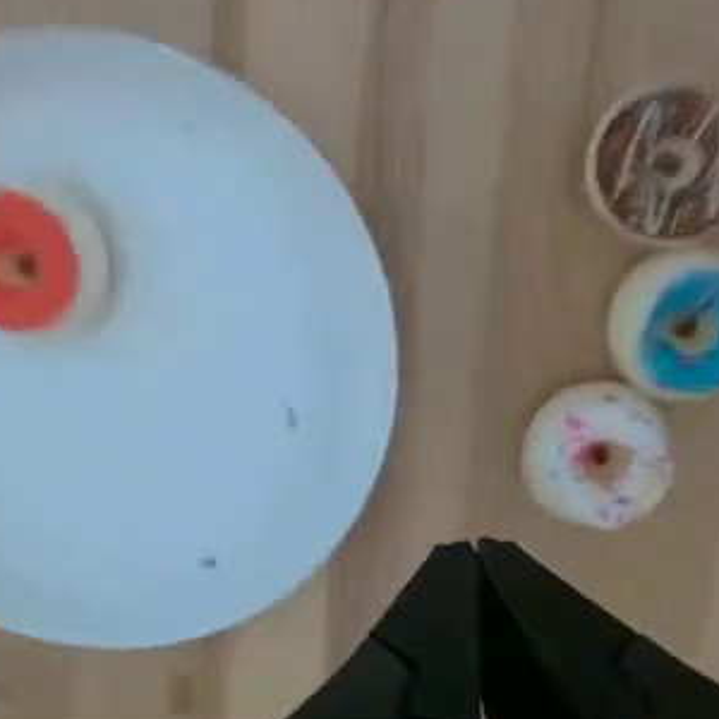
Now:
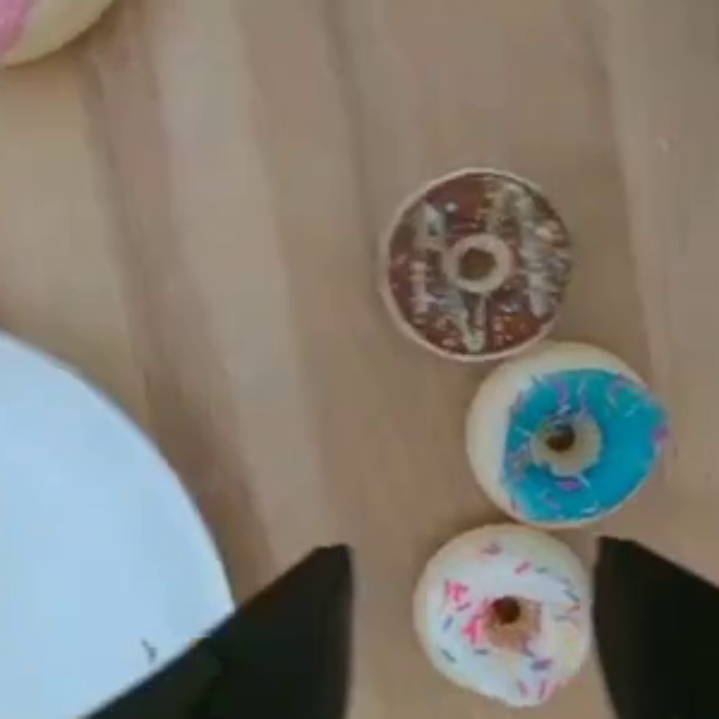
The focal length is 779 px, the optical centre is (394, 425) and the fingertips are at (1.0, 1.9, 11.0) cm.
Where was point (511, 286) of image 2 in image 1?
[697, 187]
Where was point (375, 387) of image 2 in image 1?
[548, 243]
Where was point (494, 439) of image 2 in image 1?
[640, 312]
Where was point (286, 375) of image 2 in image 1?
[477, 212]
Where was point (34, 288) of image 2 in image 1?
[280, 78]
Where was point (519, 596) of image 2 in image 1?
[619, 442]
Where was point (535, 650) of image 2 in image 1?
[619, 488]
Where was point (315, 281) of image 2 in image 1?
[528, 139]
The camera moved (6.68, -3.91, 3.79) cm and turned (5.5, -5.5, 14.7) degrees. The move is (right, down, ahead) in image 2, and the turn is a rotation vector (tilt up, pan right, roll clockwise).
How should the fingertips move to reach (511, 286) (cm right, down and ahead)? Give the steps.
Match in image 1: (697, 187)
Lens distortion: small
Without the rotation = (697, 187) rotated by (-5.5, 5.5, -14.7) degrees = (713, 180)
Disparity in x = 713 − 511 = 202 px
Pixels from centre = 713 − 394 = 319 px
Depth = (focal length × move right − pixels from centre × move ahead) / disparity = (779 × 6.68 − 319 × 3.79) / 202 = (5203.72 − 1209.01) / 202 = 3994.71 / 202 = 19.8 cm
Right of the camera = (x − centre x) × depth / focal length = (511 − 394) × 19.8 / 779 = 3.0 cm
Down from the camera = (y − centre y) × depth / focal length = (286 − 425) × 19.8 / 779 = -3.5 cm
From the fingertips = (right, down, depth) − fingertips = (3.0, -3.5, 19.8) − (1.0, 1.9, 11.0) = (2.0, -5.4, 8.8) cm
Would closing now pinch that exact spot? no
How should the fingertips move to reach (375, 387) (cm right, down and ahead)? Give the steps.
Match in image 1: (548, 243)
Lens distortion: small
Without the rotation = (548, 243) rotated by (-5.5, 5.5, -14.7) degrees = (580, 274)
Disparity in x = 580 − 375 = 205 px
Pixels from centre = 580 − 394 = 186 px
Depth = (focal length × move right − pixels from centre × move ahead) / disparity = (779 × 6.68 − 186 × 3.79) / 205 = (5203.72 − 704.94) / 205 = 4498.78 / 205 = 21.9 cm
Right of the camera = (x − centre x) × depth / focal length = (375 − 394) × 21.9 / 779 = -0.5 cm
Down from the camera = (y − centre y) × depth / focal length = (387 − 425) × 21.9 / 779 = -1.1 cm
From the fingertips = (right, down, depth) − fingertips = (-0.5, -1.1, 21.9) − (1.0, 1.9, 11.0) = (-1.5, -3.0, 10.9) cm
Would closing now pinch that exact spot? no
